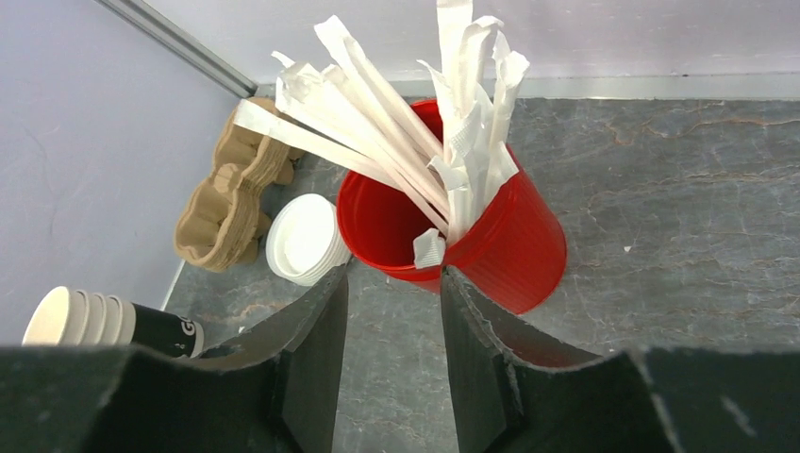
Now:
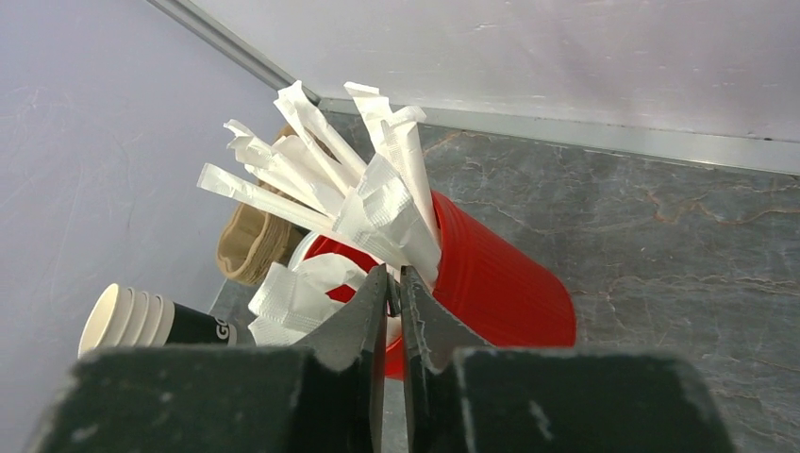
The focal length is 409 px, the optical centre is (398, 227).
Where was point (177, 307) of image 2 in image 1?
[136, 306]
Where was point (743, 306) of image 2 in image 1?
[694, 196]
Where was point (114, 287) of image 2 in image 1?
[61, 290]
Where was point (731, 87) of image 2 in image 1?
[664, 30]
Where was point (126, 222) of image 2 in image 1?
[49, 226]
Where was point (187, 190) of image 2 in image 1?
[118, 187]
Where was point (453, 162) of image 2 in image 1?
hidden
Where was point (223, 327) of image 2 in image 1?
[188, 324]
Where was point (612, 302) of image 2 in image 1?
[593, 214]
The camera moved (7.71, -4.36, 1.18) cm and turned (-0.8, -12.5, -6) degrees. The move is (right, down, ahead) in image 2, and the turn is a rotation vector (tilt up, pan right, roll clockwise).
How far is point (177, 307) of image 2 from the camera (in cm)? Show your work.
In image 1: (136, 306)
Lens distortion: small
With the camera's turn undone = (136, 306) rotated by (0.8, 12.5, 6) degrees = (243, 272)
Shift in x = 243 − 177 = 66 px
Pixels from centre = 243 − 398 = -155 px
Depth = (focal length × move right − pixels from centre × move ahead) / shift = (409 × 7.71 − (-155) × 1.18) / 66 = (3153.39 − (-182.9)) / 66 = 3336.29 / 66 = 50.5 cm
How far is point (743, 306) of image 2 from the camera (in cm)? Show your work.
In image 1: (694, 196)
Lens distortion: small
With the camera's turn undone = (694, 196) rotated by (0.8, 12.5, 6) degrees = (861, 226)
Shift in x = 861 − 743 = 118 px
Pixels from centre = 861 − 398 = 463 px
Depth = (focal length × move right − pixels from centre × move ahead) / shift = (409 × 7.71 − 463 × 1.18) / 118 = (3153.39 − 546.34) / 118 = 2607.05 / 118 = 22.1 cm
